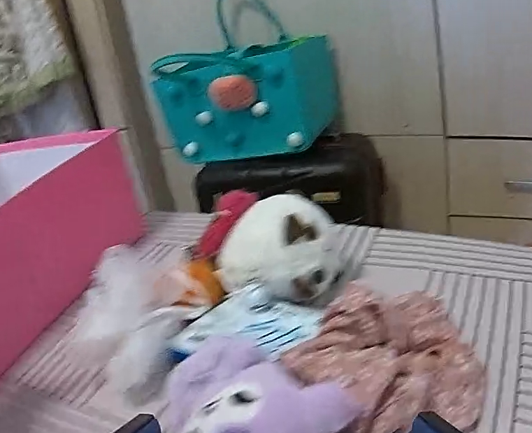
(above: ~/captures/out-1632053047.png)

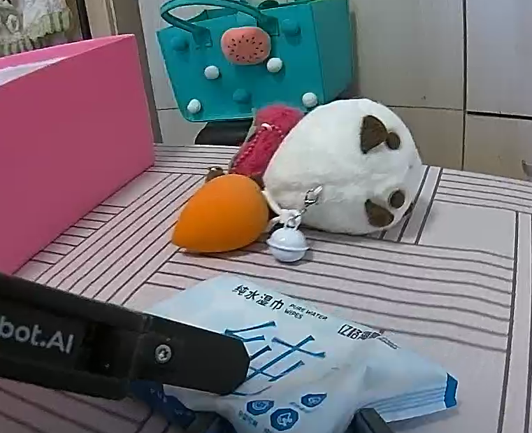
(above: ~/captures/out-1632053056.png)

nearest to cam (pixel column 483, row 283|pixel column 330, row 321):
Pixel column 330, row 321
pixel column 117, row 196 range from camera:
37.7 centimeters
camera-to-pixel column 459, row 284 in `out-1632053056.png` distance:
23.7 centimeters
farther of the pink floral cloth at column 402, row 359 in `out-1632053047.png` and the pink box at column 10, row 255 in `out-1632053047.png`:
The pink box
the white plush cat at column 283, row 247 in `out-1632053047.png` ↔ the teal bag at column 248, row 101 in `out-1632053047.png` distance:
66.6 centimeters
